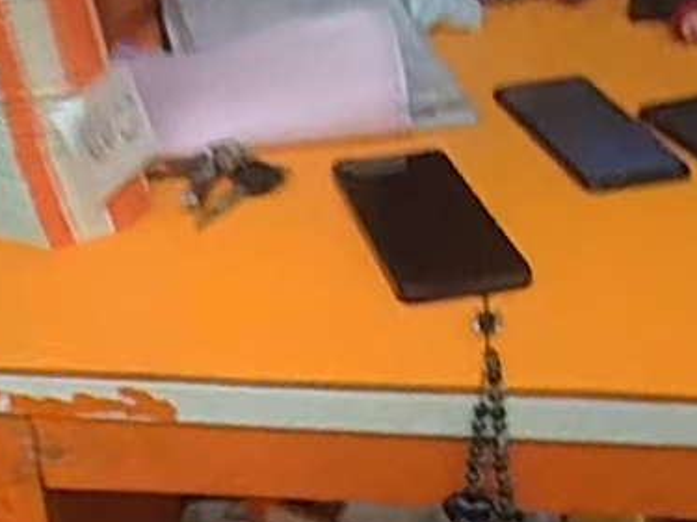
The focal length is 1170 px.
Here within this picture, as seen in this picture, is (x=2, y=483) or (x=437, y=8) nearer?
(x=2, y=483)

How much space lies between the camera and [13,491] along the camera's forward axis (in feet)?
2.055

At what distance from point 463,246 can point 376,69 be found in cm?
16.1

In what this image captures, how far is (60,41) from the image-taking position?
646mm

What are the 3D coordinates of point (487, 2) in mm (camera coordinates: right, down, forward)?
(124, -230, 1046)

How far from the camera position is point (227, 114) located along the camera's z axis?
837mm

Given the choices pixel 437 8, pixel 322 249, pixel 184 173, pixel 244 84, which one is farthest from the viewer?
pixel 437 8

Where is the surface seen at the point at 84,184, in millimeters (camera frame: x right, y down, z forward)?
(-152, -44, 673)

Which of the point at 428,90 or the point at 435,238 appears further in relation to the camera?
the point at 428,90

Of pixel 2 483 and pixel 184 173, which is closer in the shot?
pixel 2 483

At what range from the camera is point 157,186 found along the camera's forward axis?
0.743 m

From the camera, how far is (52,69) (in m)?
0.646

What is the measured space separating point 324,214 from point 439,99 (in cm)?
17.0

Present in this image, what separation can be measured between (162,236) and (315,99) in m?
0.179

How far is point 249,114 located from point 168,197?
0.128 m

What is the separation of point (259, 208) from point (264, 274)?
6.2 centimetres

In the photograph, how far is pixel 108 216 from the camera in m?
0.697

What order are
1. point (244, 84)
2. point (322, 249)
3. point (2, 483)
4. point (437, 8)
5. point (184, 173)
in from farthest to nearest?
1. point (437, 8)
2. point (244, 84)
3. point (184, 173)
4. point (322, 249)
5. point (2, 483)

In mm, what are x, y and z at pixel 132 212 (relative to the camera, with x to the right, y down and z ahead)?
(-132, -30, 717)

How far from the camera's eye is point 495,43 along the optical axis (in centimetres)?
97.0

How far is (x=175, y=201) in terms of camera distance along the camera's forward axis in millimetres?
731

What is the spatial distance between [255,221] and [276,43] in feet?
0.579

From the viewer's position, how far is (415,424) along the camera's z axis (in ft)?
1.896
